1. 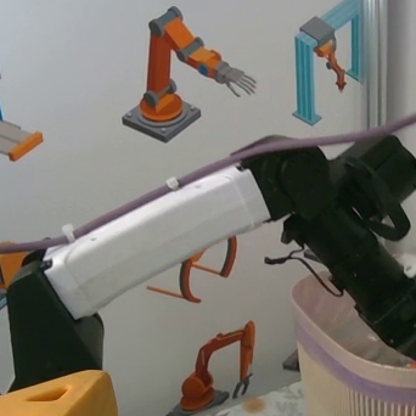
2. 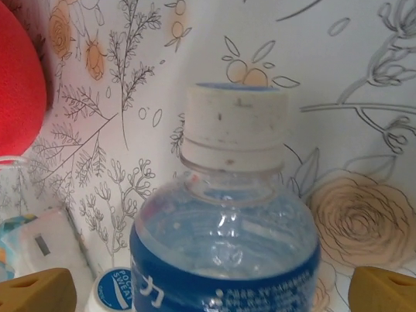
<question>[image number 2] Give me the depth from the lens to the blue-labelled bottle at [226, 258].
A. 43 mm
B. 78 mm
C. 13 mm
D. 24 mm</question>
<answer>B</answer>
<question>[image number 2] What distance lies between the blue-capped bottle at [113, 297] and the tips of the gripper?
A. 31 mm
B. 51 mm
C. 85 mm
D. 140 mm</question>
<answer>C</answer>
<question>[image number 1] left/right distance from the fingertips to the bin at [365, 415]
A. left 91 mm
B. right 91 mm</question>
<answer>B</answer>
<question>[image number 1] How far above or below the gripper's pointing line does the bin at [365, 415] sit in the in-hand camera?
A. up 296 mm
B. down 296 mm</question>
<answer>B</answer>
